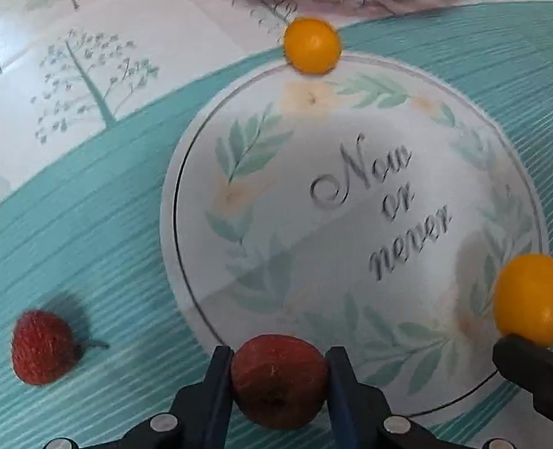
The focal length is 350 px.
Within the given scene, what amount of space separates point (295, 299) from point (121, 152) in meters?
0.11

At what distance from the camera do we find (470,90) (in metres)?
0.19

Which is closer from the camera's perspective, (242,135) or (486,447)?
(486,447)

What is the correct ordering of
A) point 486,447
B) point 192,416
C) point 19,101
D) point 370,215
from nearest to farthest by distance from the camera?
point 486,447 → point 192,416 → point 370,215 → point 19,101

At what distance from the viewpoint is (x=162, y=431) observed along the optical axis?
0.07 meters

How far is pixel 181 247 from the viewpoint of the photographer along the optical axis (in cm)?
14.9

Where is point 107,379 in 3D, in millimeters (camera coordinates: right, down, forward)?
(-72, 64, 126)

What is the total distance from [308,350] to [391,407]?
5.5cm

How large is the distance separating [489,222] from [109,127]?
0.679ft

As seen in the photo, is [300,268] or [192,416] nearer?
[192,416]

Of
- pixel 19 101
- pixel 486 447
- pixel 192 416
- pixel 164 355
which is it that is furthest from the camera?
pixel 19 101

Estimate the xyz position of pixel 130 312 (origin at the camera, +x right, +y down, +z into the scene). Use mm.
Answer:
(-62, 36, 137)

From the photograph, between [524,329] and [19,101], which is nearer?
[524,329]

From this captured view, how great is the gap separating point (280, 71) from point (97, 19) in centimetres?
16.1

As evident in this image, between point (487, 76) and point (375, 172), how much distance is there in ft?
0.44

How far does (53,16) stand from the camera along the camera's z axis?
0.23 meters

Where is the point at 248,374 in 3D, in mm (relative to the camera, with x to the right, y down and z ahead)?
(-8, 45, 99)

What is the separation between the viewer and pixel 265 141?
6.68 inches

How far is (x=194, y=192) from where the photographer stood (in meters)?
0.16

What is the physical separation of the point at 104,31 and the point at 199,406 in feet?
0.83

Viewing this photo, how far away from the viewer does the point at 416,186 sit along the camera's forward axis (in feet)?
0.54

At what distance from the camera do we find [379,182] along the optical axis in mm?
163

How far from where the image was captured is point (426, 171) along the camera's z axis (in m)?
0.17
